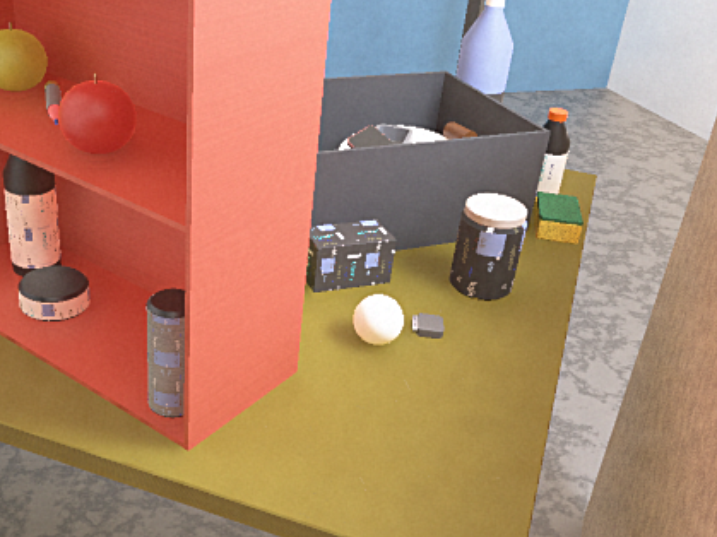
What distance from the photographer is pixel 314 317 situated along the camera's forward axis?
1127mm

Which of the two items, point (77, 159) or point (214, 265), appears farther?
point (77, 159)

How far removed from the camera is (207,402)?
34.62 inches

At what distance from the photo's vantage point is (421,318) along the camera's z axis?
1.127m

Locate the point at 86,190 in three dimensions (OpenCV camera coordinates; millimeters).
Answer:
(-357, -102, 1122)

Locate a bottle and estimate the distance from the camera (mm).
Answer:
(31, 216), 1078 mm

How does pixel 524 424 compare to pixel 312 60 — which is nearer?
pixel 312 60

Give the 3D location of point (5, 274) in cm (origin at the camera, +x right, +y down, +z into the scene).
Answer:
(-46.5, 0.8, 112.2)

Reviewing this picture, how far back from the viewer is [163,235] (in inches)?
42.00

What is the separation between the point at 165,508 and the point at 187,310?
4.083 ft

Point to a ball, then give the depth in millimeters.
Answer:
(379, 320), 1050 millimeters

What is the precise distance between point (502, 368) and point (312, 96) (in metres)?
0.431

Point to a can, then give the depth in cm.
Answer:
[166,353], 86.7 cm

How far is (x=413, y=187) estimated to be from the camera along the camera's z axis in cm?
126.6

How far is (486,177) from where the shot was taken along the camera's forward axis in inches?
51.99

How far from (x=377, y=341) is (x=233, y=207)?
33.3cm

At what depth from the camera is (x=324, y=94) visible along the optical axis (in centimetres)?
146.3

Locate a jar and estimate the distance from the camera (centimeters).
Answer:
[488,247], 116.5 centimeters

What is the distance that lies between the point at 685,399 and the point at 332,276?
0.496 metres

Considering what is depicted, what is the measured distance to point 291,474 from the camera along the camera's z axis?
870 millimetres
